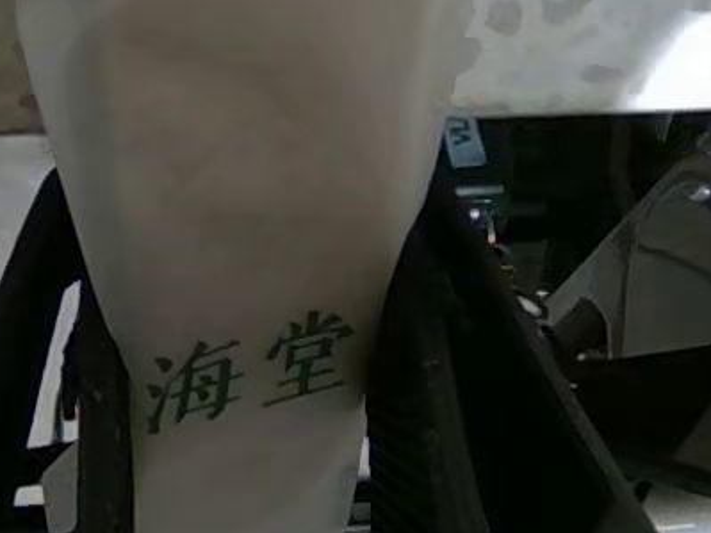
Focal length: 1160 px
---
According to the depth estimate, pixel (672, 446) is 26.7 centimetres from the camera.
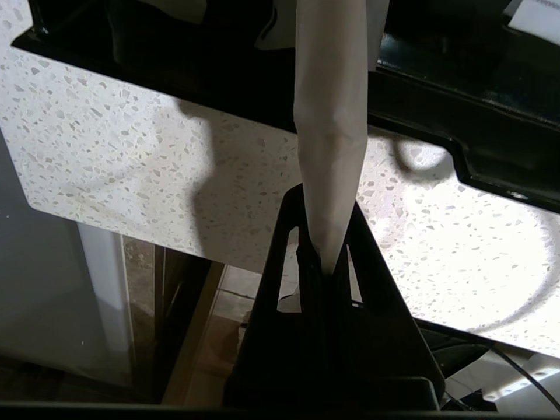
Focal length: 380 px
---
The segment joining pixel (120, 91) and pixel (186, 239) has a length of 10.1 centimetres.
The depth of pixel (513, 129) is 12.6 centimetres.
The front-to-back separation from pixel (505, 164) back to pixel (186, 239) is 12.7 centimetres.
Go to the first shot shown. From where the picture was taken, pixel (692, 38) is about 10.7 centimetres away.
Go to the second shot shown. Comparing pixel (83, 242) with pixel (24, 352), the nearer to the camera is pixel (83, 242).
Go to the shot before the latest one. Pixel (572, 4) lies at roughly 10.3 centimetres from the camera.
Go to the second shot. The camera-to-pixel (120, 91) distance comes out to 17.0 centimetres.
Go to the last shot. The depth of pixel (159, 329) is 90.7 centimetres.
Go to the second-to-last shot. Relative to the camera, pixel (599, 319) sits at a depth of 46.9 centimetres.
